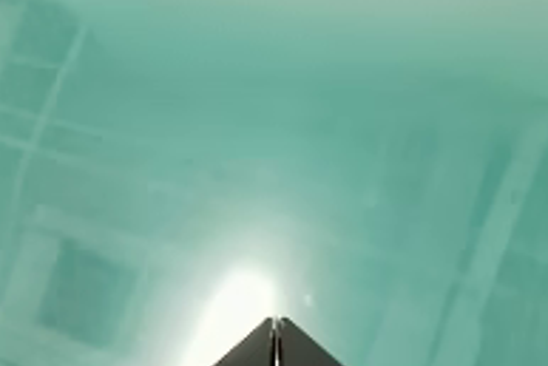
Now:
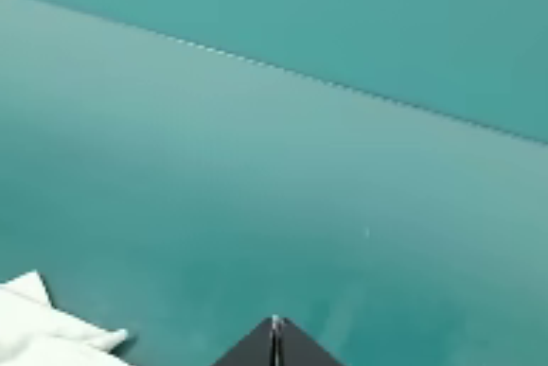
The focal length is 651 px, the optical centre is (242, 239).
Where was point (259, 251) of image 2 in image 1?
[402, 51]
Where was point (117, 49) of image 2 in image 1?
out of view
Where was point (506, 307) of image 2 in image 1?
out of view
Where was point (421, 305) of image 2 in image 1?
out of view
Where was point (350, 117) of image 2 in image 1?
out of view
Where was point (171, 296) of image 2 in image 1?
[284, 131]
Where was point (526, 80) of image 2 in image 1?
out of view
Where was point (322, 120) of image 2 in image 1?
out of view
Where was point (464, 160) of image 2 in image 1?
out of view
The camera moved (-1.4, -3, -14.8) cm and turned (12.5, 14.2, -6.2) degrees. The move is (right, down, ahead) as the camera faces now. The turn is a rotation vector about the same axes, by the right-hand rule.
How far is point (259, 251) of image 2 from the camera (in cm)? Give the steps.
In image 1: (402, 51)
Lens distortion: small
With the camera's turn undone = (402, 51) rotated by (-12.5, -14.2, 6.2) degrees = (245, 210)
Shift in y = 210 − 251 = -41 px
Pixels from centre = 210 − 239 = -29 px
Depth = (focal length × move down − pixels from centre × move ahead) ÷ shift = (651 × (-3) − (-29) × (-14.8)) ÷ (-41) = (-1953 − 429.2) ÷ (-41) = -2382.2 ÷ (-41) = 58.1 cm
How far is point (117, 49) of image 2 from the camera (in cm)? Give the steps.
In image 1: out of view, so can't triangulate
Depth ≈ 69.4 cm
